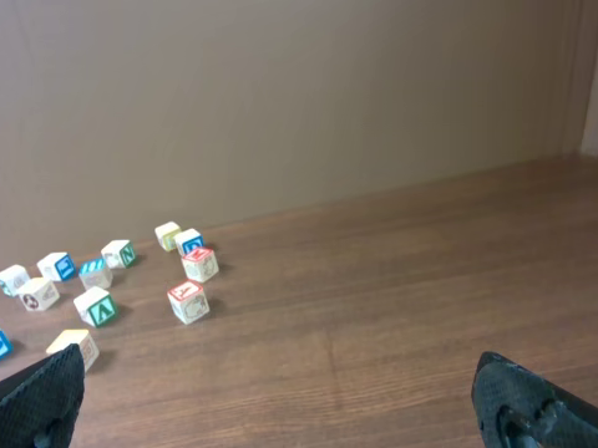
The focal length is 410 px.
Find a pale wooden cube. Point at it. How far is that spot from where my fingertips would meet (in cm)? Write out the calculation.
Where the fingertips would meet: at (278, 371), depth ≈ 9.5 cm
Pale wooden cube: at (37, 294), depth ≈ 50.0 cm
Ahead = object depth − fingertip depth = 50.0 − 9.5 = 40.5 cm
Right of the fingertips ≈ -30.0 cm
Down from the fingertips ≈ 5.4 cm
Distance = √(ahead² + right² + down²) = √(40.5² + (-30.0)² + 5.4²) = 50.7 cm
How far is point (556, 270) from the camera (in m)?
0.399
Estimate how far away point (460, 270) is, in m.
0.427
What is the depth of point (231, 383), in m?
0.344
